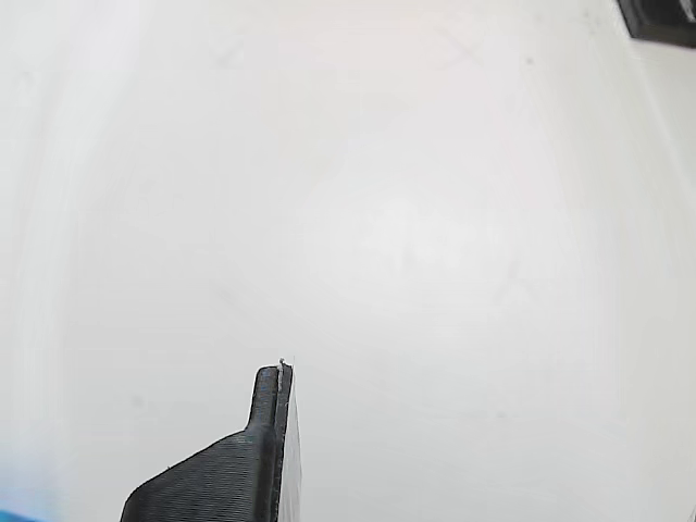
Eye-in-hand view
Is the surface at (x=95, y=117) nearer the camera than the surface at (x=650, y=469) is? nope
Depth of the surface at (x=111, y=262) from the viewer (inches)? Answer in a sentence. From where the picture was taken, the surface at (x=111, y=262) is about 10.6 inches away.
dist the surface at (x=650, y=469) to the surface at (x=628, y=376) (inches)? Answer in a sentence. A string stretched from the surface at (x=650, y=469) to the surface at (x=628, y=376) would measure 1.5 inches.
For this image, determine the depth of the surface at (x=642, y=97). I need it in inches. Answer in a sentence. Relative to the camera, the surface at (x=642, y=97) sits at a depth of 12.5 inches.
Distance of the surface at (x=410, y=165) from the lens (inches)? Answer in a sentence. The image puts the surface at (x=410, y=165) at a depth of 11.5 inches.
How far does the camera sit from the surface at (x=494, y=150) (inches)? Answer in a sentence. The image puts the surface at (x=494, y=150) at a depth of 11.8 inches.
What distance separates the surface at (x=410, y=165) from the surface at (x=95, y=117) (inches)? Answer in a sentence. The vector from the surface at (x=410, y=165) to the surface at (x=95, y=117) has a length of 5.3 inches.
